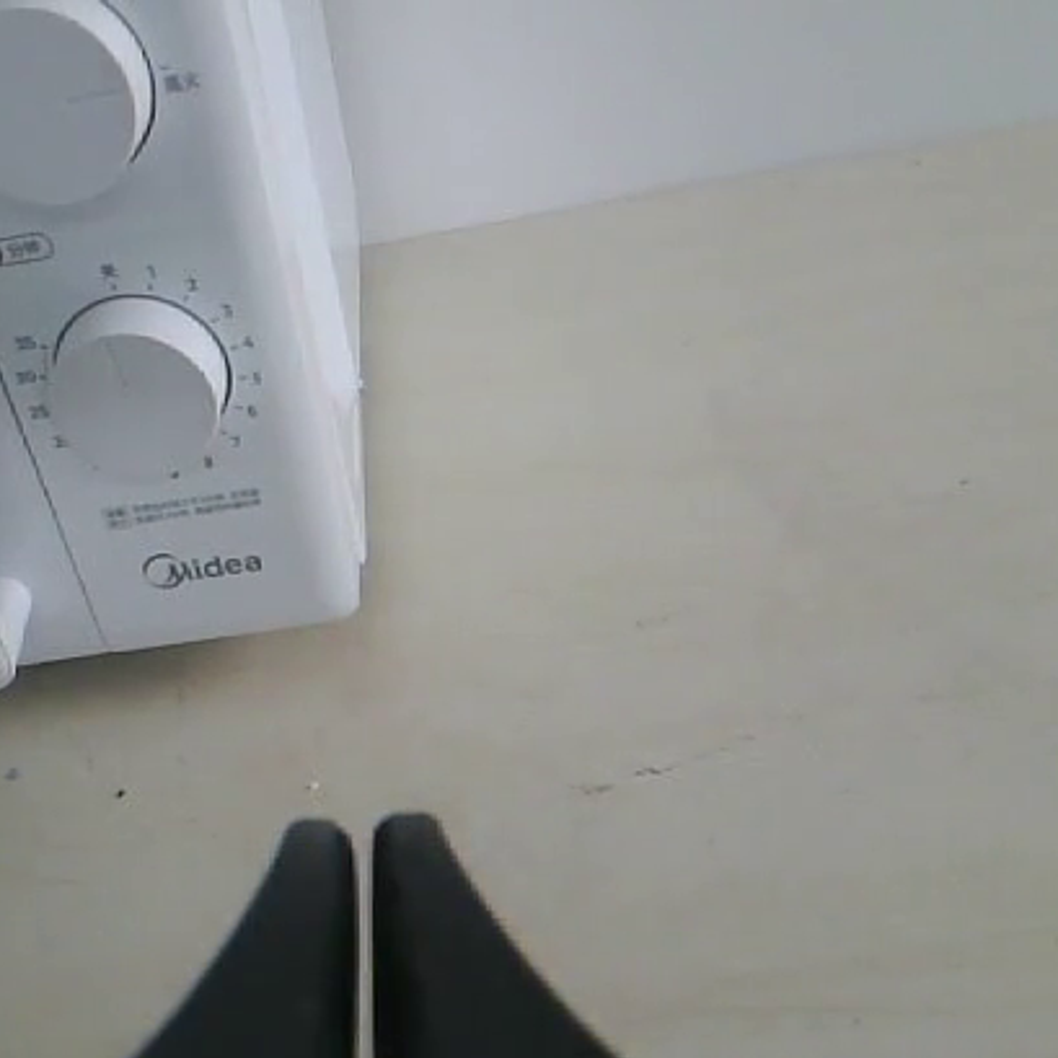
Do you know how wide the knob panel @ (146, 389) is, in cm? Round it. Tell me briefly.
The knob panel @ (146, 389) is approximately 5 cm in width.

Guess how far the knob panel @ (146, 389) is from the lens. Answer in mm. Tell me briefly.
The depth of the knob panel @ (146, 389) is 324 mm.

